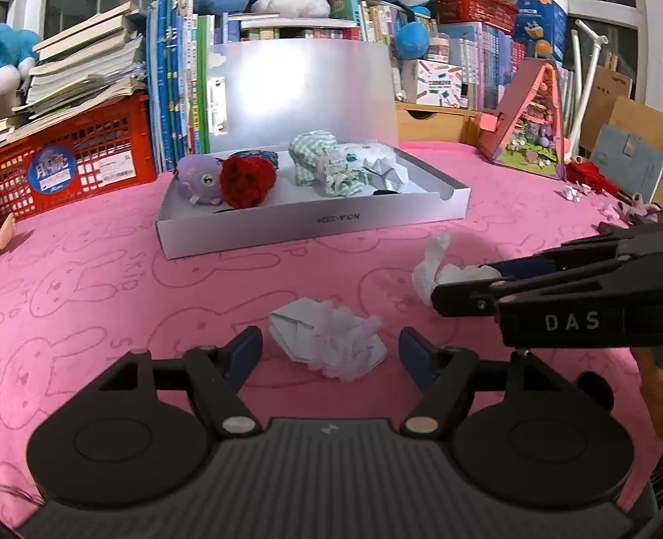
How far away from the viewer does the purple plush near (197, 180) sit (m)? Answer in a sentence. From the viewpoint of this photo, the purple plush near (197, 180) is 0.304 m away.
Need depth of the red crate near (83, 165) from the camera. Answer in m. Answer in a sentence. In this image, the depth of the red crate near (83, 165) is roughly 0.353 m.
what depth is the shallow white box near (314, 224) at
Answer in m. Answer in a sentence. The depth at the shallow white box near (314, 224) is 0.256 m.
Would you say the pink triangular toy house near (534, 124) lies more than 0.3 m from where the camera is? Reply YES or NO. YES
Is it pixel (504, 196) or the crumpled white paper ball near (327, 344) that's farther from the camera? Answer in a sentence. Of the pair pixel (504, 196) and the crumpled white paper ball near (327, 344), the one farther out is pixel (504, 196).
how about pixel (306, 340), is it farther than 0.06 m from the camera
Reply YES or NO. YES
